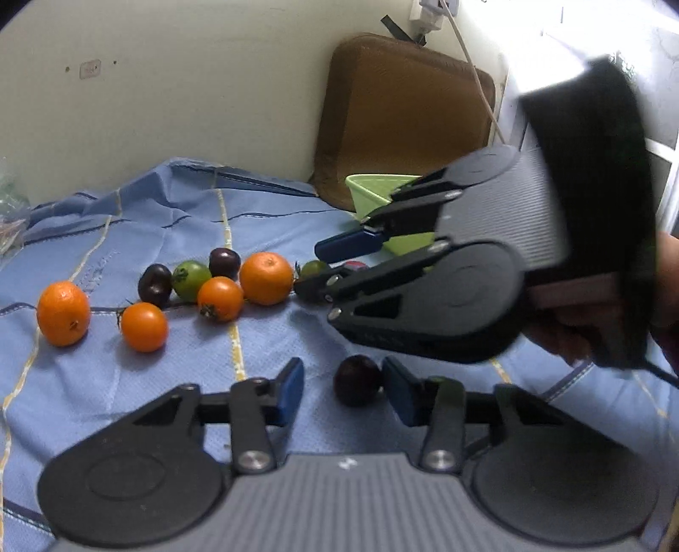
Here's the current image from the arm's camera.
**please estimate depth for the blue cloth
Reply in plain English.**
It's roughly 12.5 inches from the lens.

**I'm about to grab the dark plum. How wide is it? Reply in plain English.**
It's about 0.9 inches across.

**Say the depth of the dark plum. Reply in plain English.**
Roughly 5.7 inches.

